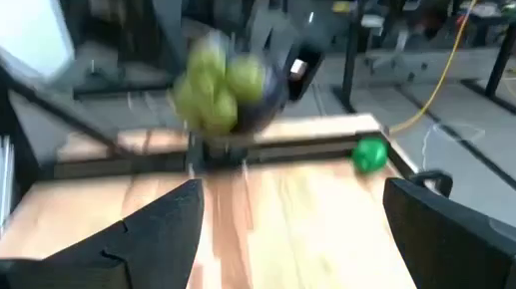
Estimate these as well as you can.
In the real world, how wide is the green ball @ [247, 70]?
22 mm
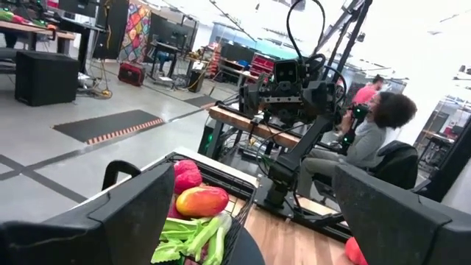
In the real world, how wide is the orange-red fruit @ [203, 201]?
60 mm
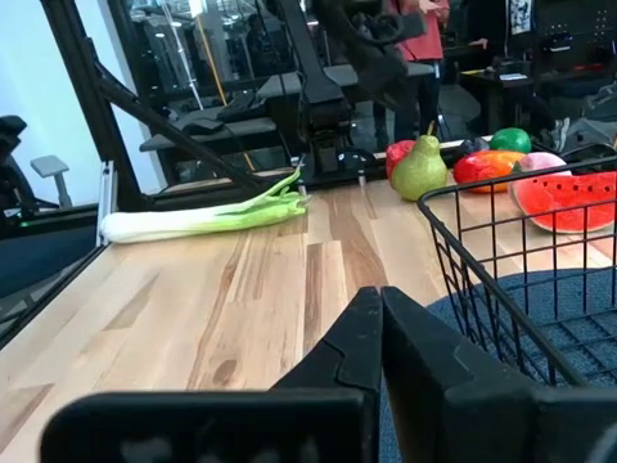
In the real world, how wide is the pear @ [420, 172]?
81 mm
